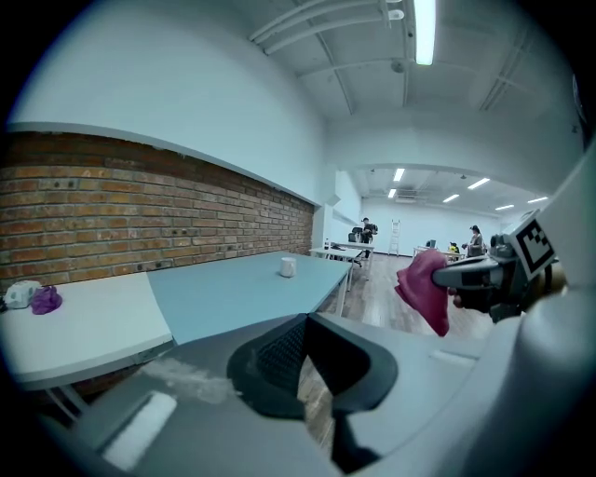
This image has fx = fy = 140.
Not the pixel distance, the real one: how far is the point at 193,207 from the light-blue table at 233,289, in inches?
23.3
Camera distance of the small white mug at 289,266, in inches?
27.7
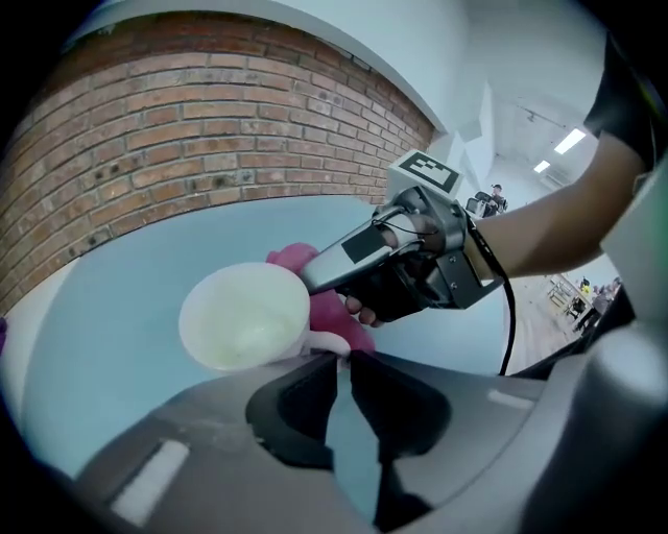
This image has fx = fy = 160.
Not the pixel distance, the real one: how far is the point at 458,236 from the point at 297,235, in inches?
12.6
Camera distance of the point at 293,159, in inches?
20.6
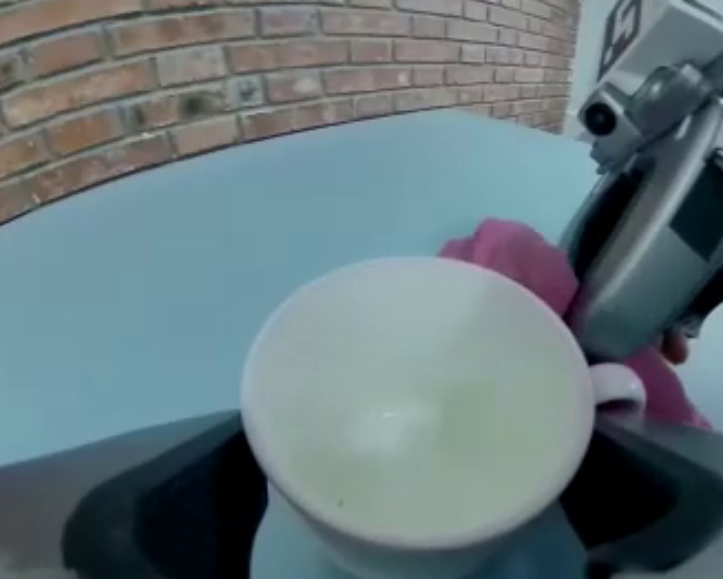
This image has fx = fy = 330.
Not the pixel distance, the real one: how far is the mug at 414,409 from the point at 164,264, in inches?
10.8
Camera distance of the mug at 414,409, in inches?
3.4
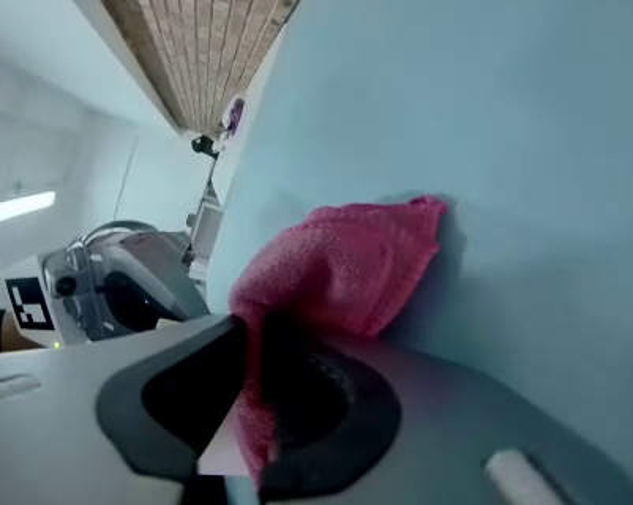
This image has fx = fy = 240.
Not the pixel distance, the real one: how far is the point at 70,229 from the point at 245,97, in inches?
158.2
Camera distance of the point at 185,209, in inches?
130.0
